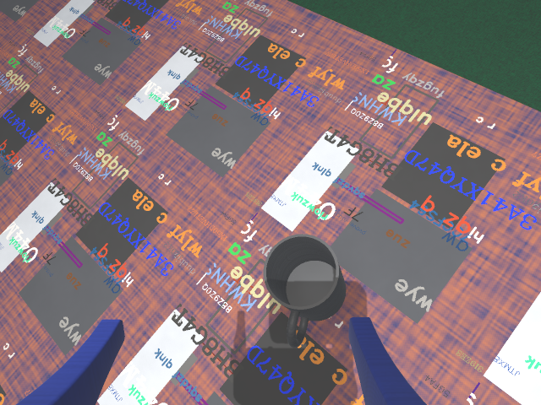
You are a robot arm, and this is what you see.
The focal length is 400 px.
Q: Which sits in front relative to the camera, the spot at pixel column 85, row 128 or the mug near column 304, row 282?
A: mug near column 304, row 282
Q: the spot at pixel column 205, row 197 or the spot at pixel column 199, row 7 nearer to camera
A: spot at pixel column 205, row 197
Q: Distance of the spot at pixel column 199, row 7 relative to the mug near column 304, row 282 (centimetres)? Digits only.
A: 57.8
Q: What is the range offset of the spot at pixel column 523, row 42 behind the spot at pixel column 516, row 267 (centimetres)? Digits only.
A: 108.0
